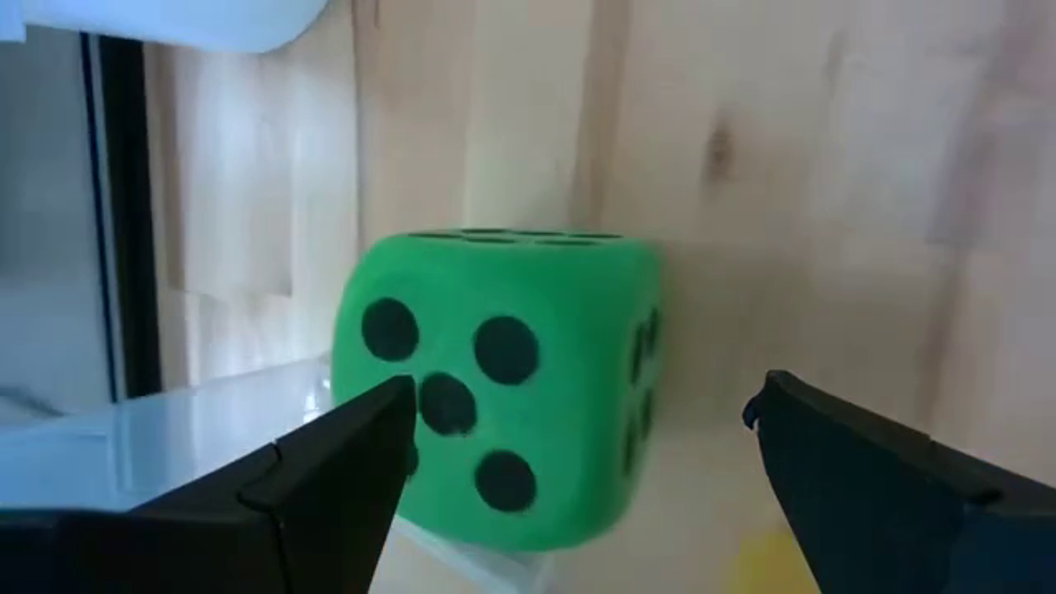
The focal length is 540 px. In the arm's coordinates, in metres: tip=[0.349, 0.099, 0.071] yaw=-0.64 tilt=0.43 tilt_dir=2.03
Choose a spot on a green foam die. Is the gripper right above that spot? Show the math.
Green foam die: at (494, 405)
Going straight down, the gripper lands at: (591, 385)
Offset right in the image: about -0.023 m
Offset up in the image: about -0.007 m
Image right, in the arm's axes = (cos(yaw), sin(yaw)) = (cos(-0.64), sin(-0.64)) = (0.802, -0.597)
Image up, in the arm's axes = (-sin(yaw), cos(yaw)) = (0.597, 0.802)
Move = offset right * image right + offset up * image up = -0.023 * (0.802, -0.597) + (-0.007) * (0.597, 0.802) = (-0.023, 0.008) m
Target = tip + move = (0.349, 0.099) + (-0.023, 0.008) = (0.326, 0.107) m
Length of the move = sqrt((-0.023)^2 + 0.008^2) = 0.024 m
Lined up (within 0.02 m)? 0.024 >= 0.02, so no
